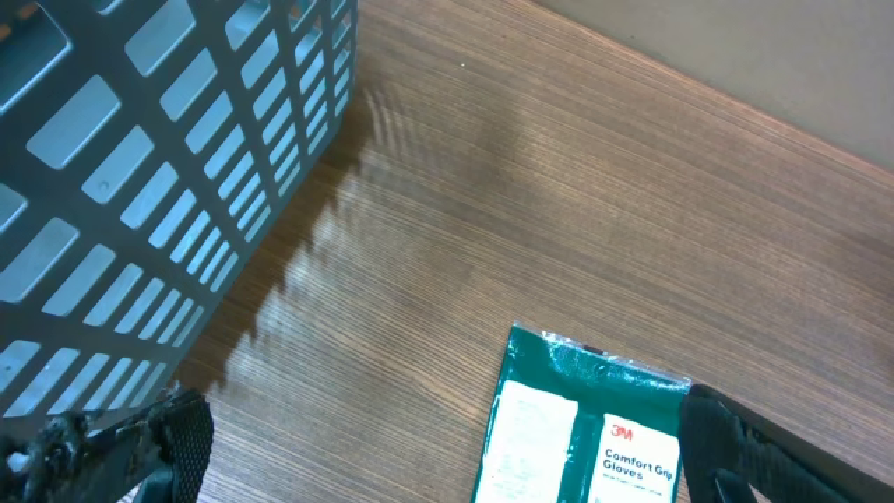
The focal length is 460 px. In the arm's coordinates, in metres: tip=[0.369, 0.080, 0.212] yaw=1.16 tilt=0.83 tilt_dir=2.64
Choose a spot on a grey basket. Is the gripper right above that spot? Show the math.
Grey basket: at (175, 98)
Going straight down, the gripper lands at: (409, 423)
Error right in the image ≈ -0.093 m
Error up in the image ≈ 0.103 m
Image right, in the arm's axes = (cos(yaw), sin(yaw)) = (cos(1.16), sin(1.16)) = (0.399, 0.917)
Image up, in the arm's axes = (-sin(yaw), cos(yaw)) = (-0.917, 0.399)
Move = error right * image right + error up * image up = -0.093 * (0.399, 0.917) + 0.103 * (-0.917, 0.399) = (-0.132, -0.044) m
New position = tip + move = (0.369, 0.080) + (-0.132, -0.044) = (0.237, 0.036) m
Length of the move = sqrt((-0.132)^2 + (-0.044)^2) = 0.139 m
Lined up (within 0.02 m)? 0.139 >= 0.02, so no
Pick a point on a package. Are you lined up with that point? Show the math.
Package: at (581, 447)
Going straight down, the gripper lands at: (409, 423)
Error right in the image ≈ 0.114 m
Error up in the image ≈ -0.015 m
Image right, in the arm's axes = (cos(yaw), sin(yaw)) = (cos(1.16), sin(1.16)) = (0.399, 0.917)
Image up, in the arm's axes = (-sin(yaw), cos(yaw)) = (-0.917, 0.399)
Move = error right * image right + error up * image up = 0.114 * (0.399, 0.917) + (-0.015) * (-0.917, 0.399) = (0.059, 0.099) m
New position = tip + move = (0.369, 0.080) + (0.059, 0.099) = (0.428, 0.179) m
Length of the move = sqrt(0.059^2 + 0.099^2) = 0.115 m
Lined up (within 0.02 m)? 0.115 >= 0.02, so no
